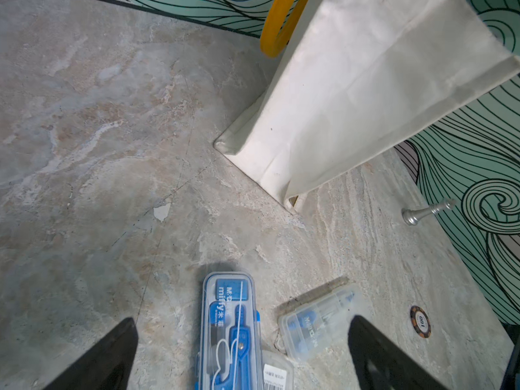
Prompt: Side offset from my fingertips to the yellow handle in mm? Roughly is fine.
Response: 36 millimeters to the right.

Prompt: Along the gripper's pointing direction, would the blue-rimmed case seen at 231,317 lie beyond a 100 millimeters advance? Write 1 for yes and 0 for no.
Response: 0

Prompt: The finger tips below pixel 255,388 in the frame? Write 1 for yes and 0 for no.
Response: 0.

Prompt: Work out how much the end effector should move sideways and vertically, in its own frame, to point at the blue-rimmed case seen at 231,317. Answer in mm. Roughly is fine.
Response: 11 millimeters to the left and 89 millimeters down.

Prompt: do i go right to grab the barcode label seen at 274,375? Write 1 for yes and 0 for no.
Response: 1

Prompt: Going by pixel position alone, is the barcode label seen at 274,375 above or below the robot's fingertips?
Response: Below.

